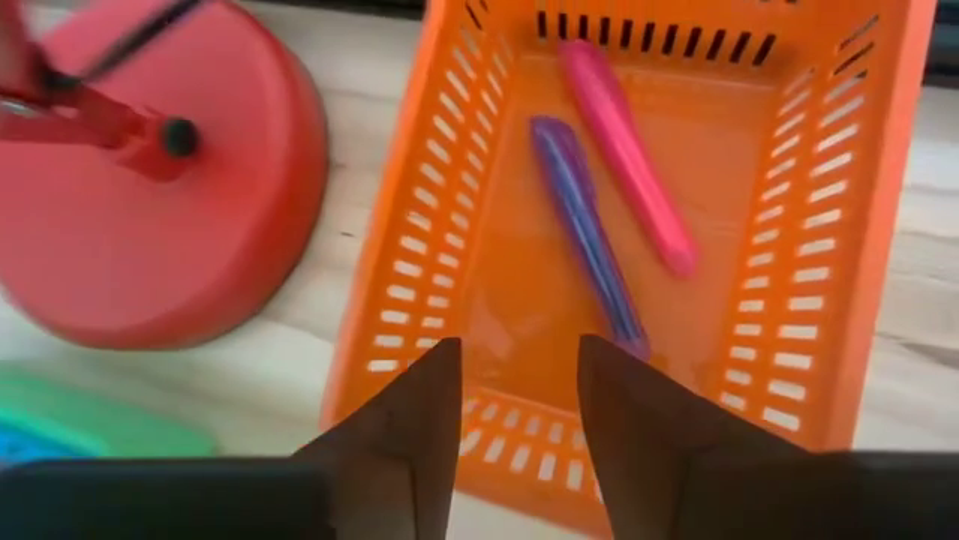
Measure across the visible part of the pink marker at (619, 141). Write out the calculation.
Actual size ≈ 8.9 cm
Edge pixels: (573, 43), (684, 276)
Apparent size = √((684 - 573)² + (276 - 43)²) = 258 px
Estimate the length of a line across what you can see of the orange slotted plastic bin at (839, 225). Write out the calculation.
Actual size ≈ 11.4 cm
Edge pixels: (379, 193), (880, 293)
Apparent size = √((880 - 379)² + (293 - 193)²) = 511 px
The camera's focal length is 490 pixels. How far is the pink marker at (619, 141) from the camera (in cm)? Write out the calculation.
Distance = focal length · actual size / apparent size = 490 · 8.9 / 258 = 16.9 cm
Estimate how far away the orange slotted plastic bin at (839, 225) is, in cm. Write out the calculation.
Distance = focal length · actual size / apparent size = 490 · 11.4 / 511 = 10.9 cm
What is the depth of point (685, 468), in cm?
6.2
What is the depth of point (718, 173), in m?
0.16
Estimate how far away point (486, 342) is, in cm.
17.2
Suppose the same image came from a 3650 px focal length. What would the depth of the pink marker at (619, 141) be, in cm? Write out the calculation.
Distance = focal length · actual size / apparent size = 3650 · 8.9 / 258 = 125.9 cm
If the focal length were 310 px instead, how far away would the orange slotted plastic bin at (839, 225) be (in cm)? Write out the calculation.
Distance = focal length · actual size / apparent size = 310 · 11.4 / 511 = 6.9 cm
